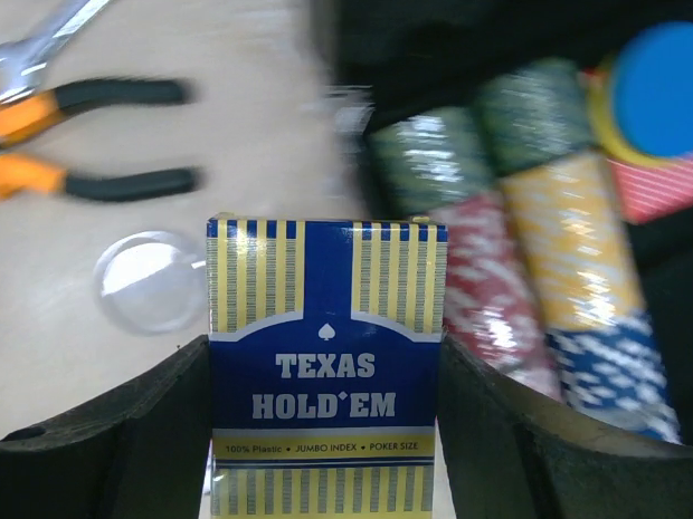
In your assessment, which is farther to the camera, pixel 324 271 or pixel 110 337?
pixel 110 337

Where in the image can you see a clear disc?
(150, 281)

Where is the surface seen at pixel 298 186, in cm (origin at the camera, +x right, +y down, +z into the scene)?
(-2.2, -3.4, 22.7)

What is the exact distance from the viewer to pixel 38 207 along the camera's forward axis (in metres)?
0.22

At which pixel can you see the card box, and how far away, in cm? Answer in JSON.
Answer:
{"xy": [325, 362], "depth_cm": 13.1}

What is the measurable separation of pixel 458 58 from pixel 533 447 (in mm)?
149

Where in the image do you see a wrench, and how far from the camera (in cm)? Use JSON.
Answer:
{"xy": [36, 44], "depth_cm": 21.2}

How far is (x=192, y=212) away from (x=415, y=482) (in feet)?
0.50

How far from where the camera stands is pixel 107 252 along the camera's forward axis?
0.23 meters

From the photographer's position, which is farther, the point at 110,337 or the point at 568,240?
the point at 110,337

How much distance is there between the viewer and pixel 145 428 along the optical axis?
8.2cm

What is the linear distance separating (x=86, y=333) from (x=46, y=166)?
0.08 metres

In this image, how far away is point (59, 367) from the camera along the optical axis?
0.23 metres

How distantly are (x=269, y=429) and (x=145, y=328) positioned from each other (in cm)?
12.6

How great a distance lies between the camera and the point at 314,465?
0.14 meters

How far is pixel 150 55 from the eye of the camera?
216 millimetres

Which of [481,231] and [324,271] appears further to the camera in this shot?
[481,231]

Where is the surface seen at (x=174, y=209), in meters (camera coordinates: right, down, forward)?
(-0.081, -0.024, 0.226)

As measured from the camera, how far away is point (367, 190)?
8.11 inches

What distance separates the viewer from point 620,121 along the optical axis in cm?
19.1
